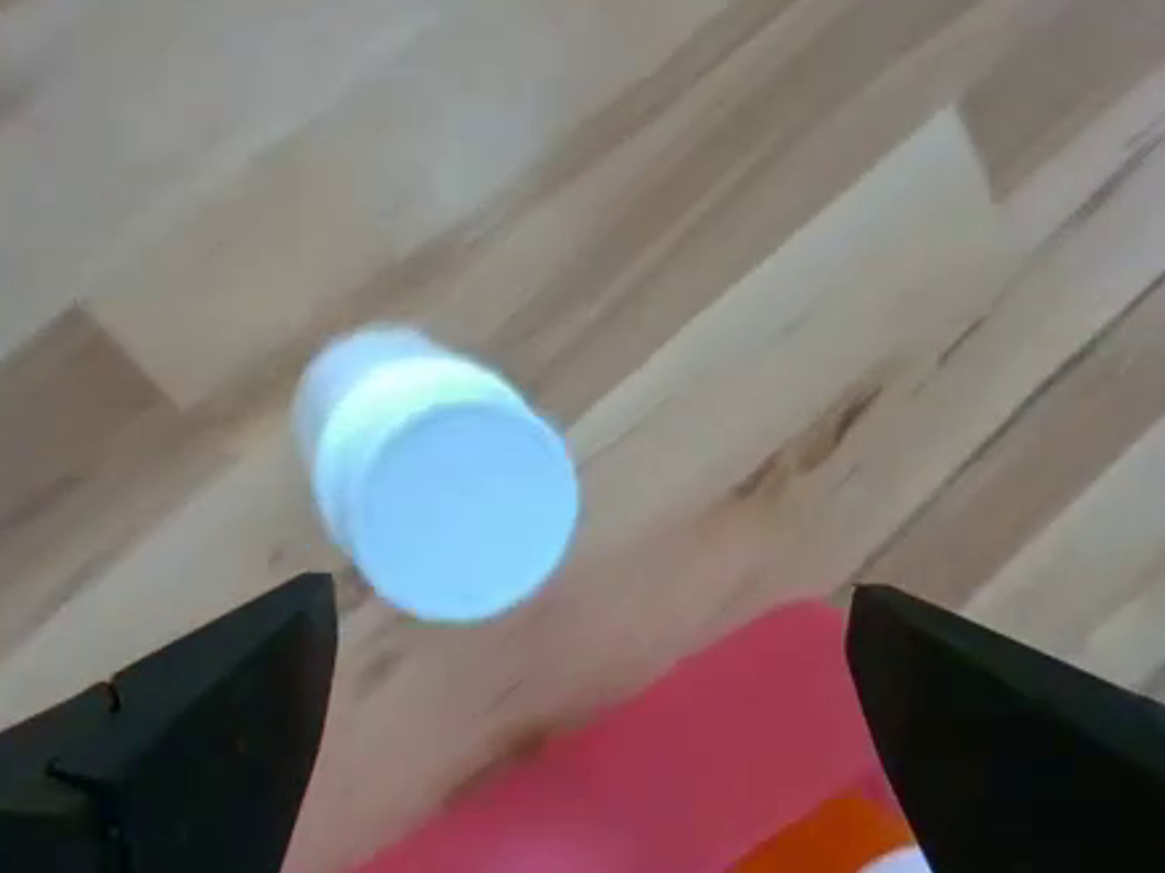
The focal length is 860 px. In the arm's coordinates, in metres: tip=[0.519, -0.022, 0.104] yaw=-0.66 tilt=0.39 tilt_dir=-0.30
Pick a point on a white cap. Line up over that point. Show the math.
White cap: at (444, 470)
Spot straight below the gripper: (532, 567)
Offset right in the picture ≈ -0.014 m
Offset up in the picture ≈ 0.017 m
Picture right, in the arm's axes = (cos(yaw), sin(yaw)) = (cos(-0.66), sin(-0.66)) = (0.790, -0.613)
Picture up, in the arm's axes = (-sin(yaw), cos(yaw)) = (0.613, 0.790)
Move = offset right × picture right + offset up × picture up = -0.014 × (0.790, -0.613) + 0.017 × (0.613, 0.790) = (-0.001, 0.022) m
Goal = tip + move = (0.519, -0.022) + (-0.001, 0.022) = (0.518, 0.000) m
Length of the move = √((-0.001)² + 0.022²) = 0.022 m
Lined up before the move (within 0.02 m)? 0.022 ≥ 0.02, so no
